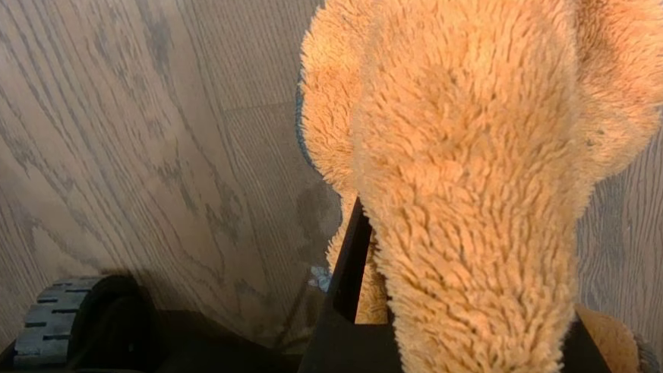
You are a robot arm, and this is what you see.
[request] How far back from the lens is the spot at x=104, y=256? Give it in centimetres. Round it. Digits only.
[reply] 57
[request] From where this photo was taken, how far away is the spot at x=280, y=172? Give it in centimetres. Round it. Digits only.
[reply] 50
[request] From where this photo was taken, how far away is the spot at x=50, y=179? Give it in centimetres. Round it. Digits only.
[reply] 54
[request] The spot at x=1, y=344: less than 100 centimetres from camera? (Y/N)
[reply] Y.
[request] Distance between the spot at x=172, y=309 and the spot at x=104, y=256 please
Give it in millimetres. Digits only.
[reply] 95
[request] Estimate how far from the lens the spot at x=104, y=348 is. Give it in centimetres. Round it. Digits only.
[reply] 50
